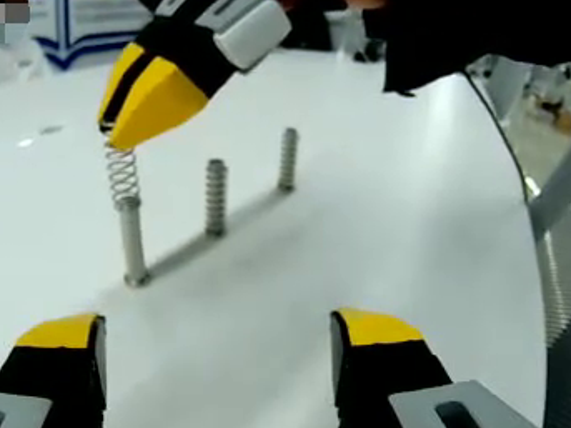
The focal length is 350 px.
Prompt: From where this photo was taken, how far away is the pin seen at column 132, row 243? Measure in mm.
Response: roughly 186 mm

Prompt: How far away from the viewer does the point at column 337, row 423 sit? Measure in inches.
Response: roughly 5.6 in

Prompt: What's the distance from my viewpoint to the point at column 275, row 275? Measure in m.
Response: roughly 0.229 m

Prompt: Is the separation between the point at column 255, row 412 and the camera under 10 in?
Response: yep

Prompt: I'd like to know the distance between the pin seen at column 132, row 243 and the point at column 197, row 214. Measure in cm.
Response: roughly 9.8 cm

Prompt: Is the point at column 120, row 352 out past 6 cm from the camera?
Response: yep

